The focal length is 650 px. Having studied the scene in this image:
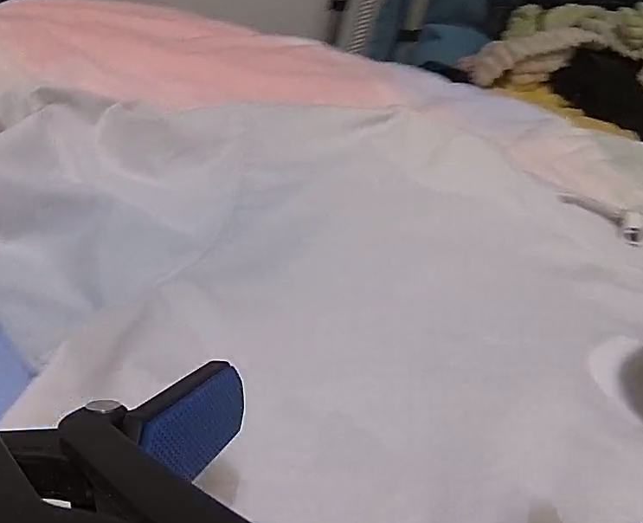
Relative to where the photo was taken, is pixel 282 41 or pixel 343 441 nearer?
pixel 343 441

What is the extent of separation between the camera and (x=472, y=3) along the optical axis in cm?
141.3

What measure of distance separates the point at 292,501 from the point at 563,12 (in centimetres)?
134.9

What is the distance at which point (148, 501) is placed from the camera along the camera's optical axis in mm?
78

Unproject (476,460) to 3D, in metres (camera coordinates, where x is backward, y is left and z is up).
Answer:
(-0.228, -0.055, -0.074)

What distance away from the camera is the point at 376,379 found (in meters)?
0.26

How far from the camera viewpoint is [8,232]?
0.28 meters

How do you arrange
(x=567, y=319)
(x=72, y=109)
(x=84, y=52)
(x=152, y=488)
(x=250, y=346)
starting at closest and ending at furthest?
(x=152, y=488), (x=250, y=346), (x=567, y=319), (x=72, y=109), (x=84, y=52)

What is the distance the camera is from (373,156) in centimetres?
41.8

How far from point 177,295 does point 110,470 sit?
186mm

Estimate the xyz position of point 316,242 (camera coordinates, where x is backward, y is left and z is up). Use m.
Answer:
(-0.330, 0.003, 0.010)

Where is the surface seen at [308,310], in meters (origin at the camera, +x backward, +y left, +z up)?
(-0.287, 0.006, -0.021)

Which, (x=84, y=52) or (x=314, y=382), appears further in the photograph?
(x=84, y=52)

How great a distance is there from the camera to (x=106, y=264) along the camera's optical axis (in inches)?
10.95

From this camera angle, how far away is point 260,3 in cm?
153.6

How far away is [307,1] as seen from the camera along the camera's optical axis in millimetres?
1513

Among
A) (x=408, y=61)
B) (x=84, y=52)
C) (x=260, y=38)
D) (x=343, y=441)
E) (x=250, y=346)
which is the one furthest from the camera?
(x=408, y=61)

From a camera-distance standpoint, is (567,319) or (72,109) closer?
(567,319)

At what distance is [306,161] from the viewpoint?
0.39m

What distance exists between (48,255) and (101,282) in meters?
0.03

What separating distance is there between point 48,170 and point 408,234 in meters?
0.20

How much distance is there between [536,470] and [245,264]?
6.18 inches
